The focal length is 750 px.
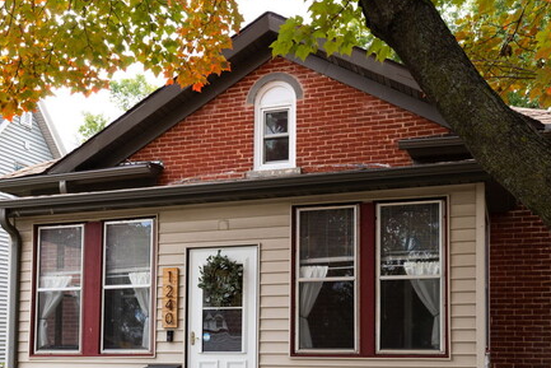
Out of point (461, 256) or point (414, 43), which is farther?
point (461, 256)

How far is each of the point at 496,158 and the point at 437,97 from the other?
39cm

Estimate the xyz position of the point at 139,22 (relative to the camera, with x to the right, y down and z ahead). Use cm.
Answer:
(-130, -152, 725)

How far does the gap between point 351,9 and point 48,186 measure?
20.6 ft

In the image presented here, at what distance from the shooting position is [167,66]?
7.91 metres

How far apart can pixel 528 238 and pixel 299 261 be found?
3.28 metres

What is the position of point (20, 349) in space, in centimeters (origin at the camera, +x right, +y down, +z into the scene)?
(-344, 224, 980)

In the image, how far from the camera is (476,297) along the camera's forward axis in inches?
323

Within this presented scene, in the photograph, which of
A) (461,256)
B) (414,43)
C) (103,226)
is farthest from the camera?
(103,226)

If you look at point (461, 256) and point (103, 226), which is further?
point (103, 226)

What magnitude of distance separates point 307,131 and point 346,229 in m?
1.83

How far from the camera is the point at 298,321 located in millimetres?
8836

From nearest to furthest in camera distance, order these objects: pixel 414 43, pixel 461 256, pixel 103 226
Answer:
pixel 414 43 → pixel 461 256 → pixel 103 226

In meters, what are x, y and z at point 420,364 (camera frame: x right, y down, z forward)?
(1.59, 2.00, 8.22)

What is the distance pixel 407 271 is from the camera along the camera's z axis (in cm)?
858

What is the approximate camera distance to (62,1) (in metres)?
6.79

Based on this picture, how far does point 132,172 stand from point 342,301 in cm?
345

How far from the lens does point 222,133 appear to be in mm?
10394

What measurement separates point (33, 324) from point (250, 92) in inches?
170

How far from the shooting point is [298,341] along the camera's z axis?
8.76m

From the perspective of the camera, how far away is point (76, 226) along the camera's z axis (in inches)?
393

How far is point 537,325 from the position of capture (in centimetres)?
991
